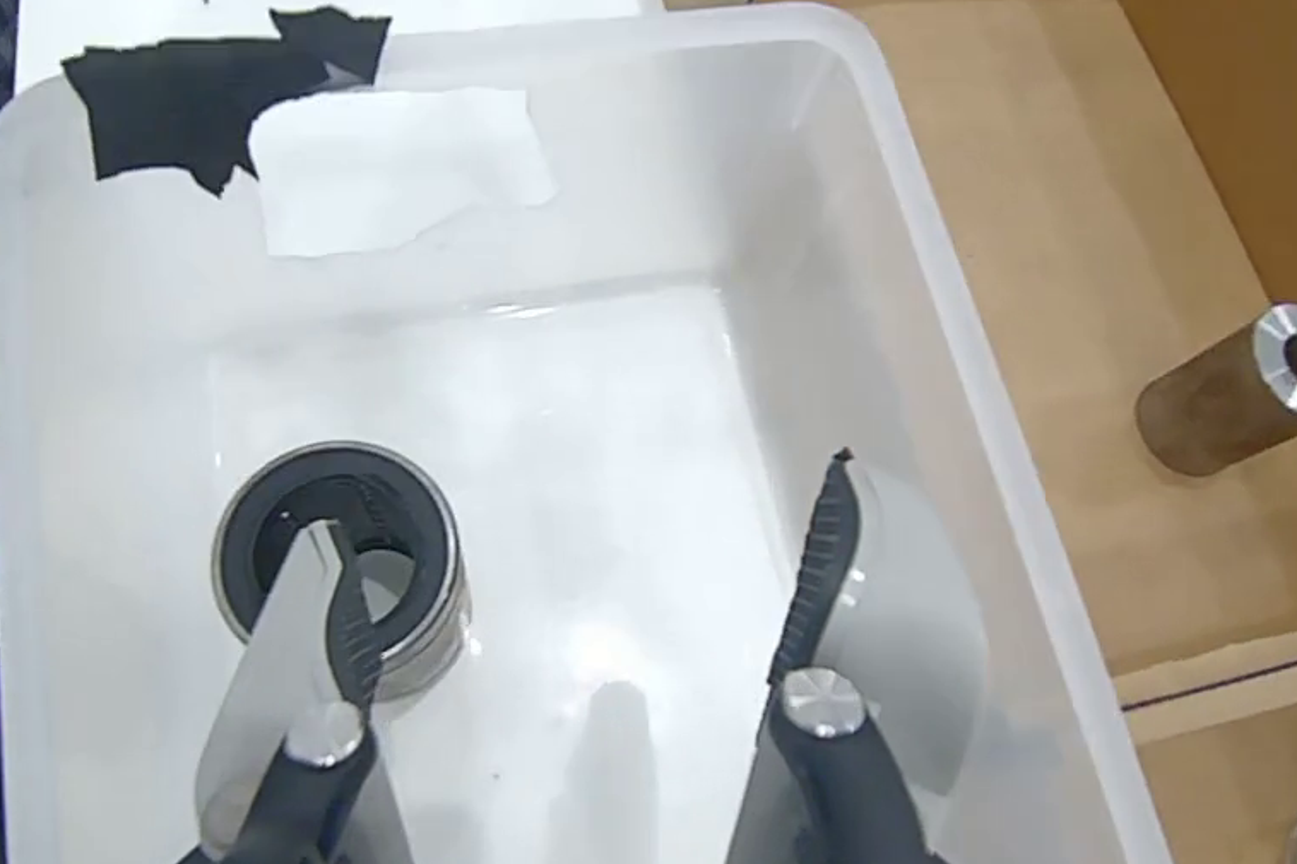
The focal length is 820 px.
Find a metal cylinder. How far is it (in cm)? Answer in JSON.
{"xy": [1255, 389], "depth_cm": 23.0}
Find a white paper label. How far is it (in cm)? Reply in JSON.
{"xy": [394, 163], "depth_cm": 28.6}
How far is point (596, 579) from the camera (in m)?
0.25
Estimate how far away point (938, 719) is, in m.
0.10
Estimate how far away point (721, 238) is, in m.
0.26
